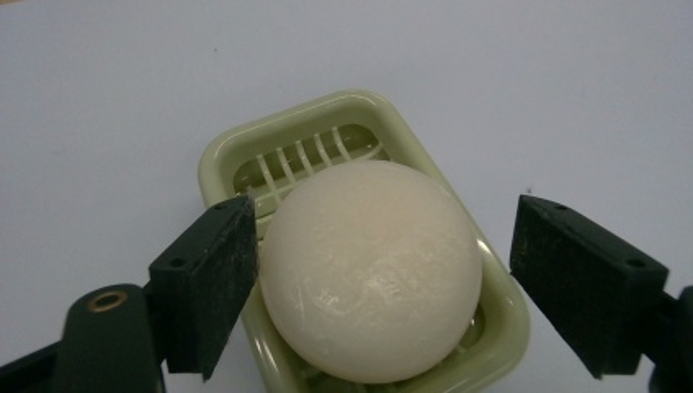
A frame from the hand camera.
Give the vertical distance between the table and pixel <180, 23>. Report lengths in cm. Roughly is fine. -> It's 0cm up.
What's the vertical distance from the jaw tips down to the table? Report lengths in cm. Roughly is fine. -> The tips are 4cm up.
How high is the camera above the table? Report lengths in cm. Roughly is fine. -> It's 15cm up.
